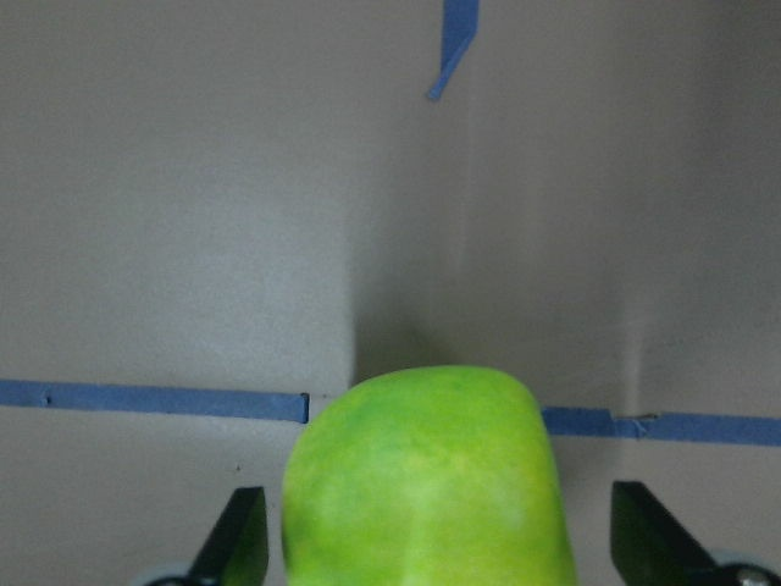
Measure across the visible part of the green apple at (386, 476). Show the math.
Actual size ≈ 6.7 cm
Edges: (284, 476), (557, 476)
Size in pixels = 557 - 284 = 273 px
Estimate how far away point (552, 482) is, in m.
0.134
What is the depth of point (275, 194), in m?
0.175
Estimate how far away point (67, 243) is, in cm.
18.4
